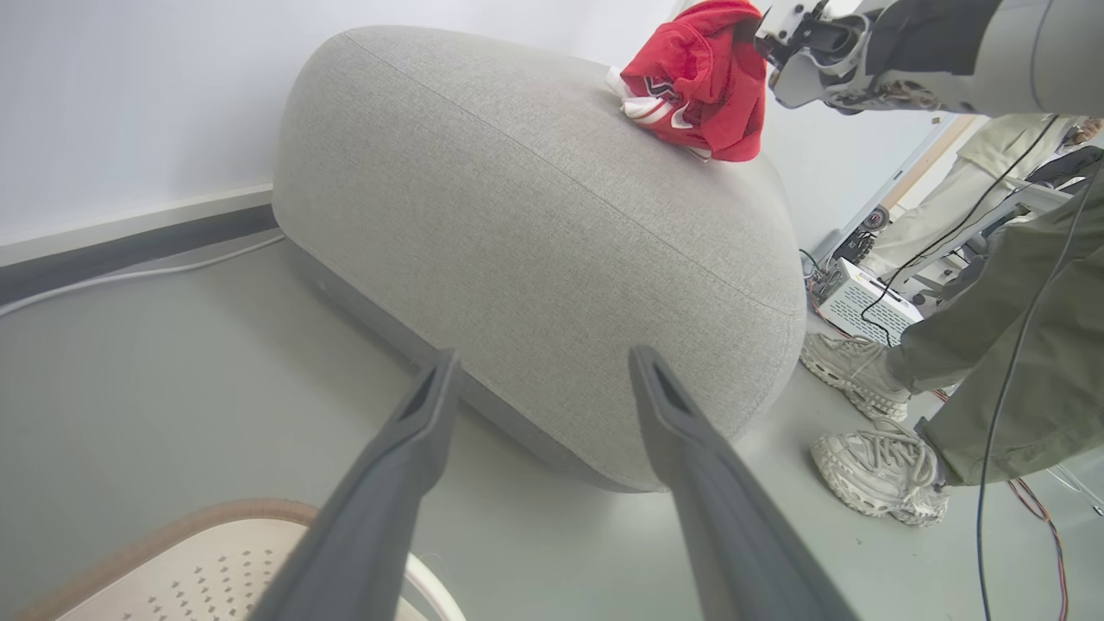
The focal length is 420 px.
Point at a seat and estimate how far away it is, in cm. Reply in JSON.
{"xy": [535, 216], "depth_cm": 34.5}
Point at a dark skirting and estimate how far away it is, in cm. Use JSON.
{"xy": [130, 251], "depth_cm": 47.2}
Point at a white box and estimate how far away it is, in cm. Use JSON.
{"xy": [862, 298], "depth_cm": 126.7}
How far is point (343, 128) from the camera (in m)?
0.38
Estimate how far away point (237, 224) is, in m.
0.58
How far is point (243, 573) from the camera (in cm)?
25.2
